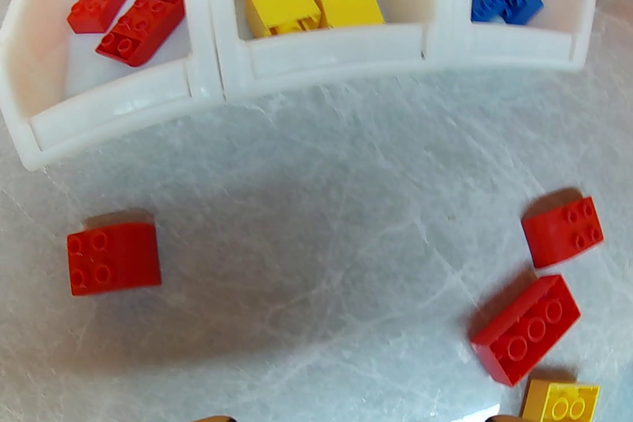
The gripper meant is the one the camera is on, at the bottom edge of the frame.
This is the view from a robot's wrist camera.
How far are the pincers' tips from the containers @ (x=328, y=51)? Measure in m. Return JSON. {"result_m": 0.158}
